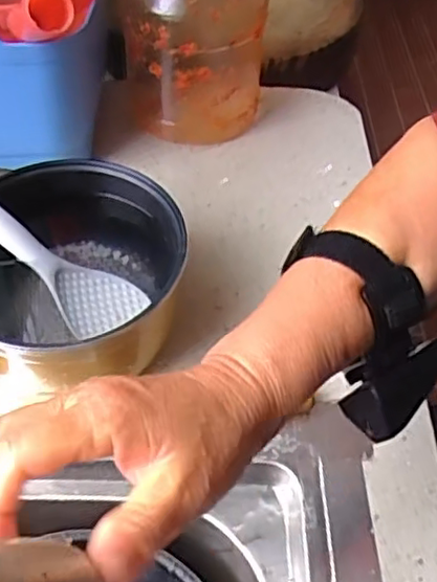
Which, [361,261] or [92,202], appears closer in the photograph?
[361,261]

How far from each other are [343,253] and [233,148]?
402 millimetres

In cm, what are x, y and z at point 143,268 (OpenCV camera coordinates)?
(-6.5, -2.0, 57.6)

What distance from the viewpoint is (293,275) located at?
359 mm

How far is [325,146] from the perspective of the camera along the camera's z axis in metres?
0.742

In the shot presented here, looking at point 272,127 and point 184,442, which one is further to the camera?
point 272,127

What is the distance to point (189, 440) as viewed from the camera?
0.281 meters

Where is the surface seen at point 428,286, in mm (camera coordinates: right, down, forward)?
(113, -3, 364)

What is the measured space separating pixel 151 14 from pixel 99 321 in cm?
30.5

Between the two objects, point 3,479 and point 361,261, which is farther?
point 361,261

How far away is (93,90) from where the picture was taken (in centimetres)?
62.7

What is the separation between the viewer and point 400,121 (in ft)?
7.704

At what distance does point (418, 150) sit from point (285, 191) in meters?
0.322

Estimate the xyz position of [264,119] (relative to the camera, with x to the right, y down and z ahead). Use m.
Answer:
(0.054, -0.200, 0.761)

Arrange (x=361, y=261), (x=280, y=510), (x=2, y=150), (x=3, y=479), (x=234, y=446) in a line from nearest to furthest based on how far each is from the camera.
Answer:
1. (x=3, y=479)
2. (x=234, y=446)
3. (x=361, y=261)
4. (x=280, y=510)
5. (x=2, y=150)

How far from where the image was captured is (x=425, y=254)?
361 millimetres

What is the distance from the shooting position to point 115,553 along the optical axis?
0.805 ft

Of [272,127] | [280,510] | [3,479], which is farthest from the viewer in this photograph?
[272,127]

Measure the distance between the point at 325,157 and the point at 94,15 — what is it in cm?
29.3

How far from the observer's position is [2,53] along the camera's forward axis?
545mm

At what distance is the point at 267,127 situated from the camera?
755 mm

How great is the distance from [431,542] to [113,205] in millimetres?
355

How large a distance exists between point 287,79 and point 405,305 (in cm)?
54.7
